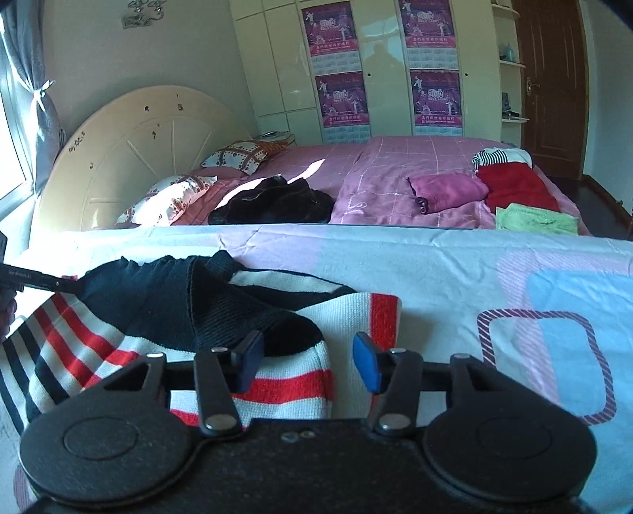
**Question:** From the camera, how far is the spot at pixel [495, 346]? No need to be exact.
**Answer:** around 175 mm

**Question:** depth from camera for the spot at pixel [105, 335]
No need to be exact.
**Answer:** around 222 mm

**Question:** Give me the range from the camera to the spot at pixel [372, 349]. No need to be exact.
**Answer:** around 106 mm

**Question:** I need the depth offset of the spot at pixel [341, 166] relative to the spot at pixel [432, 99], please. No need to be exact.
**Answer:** around -408 mm

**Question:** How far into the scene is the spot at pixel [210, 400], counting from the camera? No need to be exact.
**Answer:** around 65 mm

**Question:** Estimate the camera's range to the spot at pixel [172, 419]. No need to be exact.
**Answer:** around 55 mm

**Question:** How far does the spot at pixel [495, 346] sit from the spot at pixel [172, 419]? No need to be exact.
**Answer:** around 203 mm

